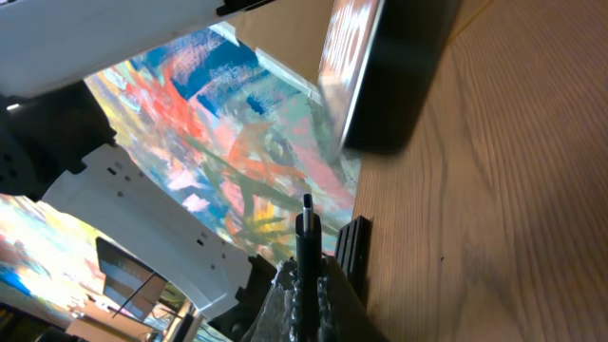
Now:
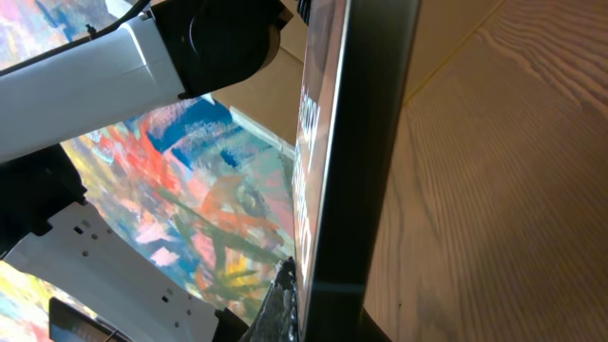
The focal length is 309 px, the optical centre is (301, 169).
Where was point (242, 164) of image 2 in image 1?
[269, 111]
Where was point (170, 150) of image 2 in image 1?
[195, 97]
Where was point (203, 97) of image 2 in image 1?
[228, 37]
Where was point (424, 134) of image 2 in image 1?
[474, 74]
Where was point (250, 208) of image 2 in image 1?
[277, 156]
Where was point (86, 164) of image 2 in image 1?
[115, 112]
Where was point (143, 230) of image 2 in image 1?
[174, 177]
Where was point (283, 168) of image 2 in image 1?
[312, 115]
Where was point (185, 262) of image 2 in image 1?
[215, 208]
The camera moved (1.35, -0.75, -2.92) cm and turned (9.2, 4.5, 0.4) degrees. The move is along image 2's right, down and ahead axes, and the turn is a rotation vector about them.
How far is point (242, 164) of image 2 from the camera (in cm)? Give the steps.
Match in image 1: (269, 111)
Lens distortion: small
Without the rotation = (269, 111) rotated by (-9.2, -4.5, -0.4) degrees = (245, 161)
Disparity in x = 245 − 242 = 3 px, too small to triangulate
Depth ≈ 92.6 cm
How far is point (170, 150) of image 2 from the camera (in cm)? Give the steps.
Match in image 1: (195, 97)
Lens distortion: small
Without the rotation = (195, 97) rotated by (-9.2, -4.5, -0.4) degrees = (170, 147)
Disparity in y = 147 − 150 = -3 px, too small to triangulate
Depth ≈ 95.6 cm
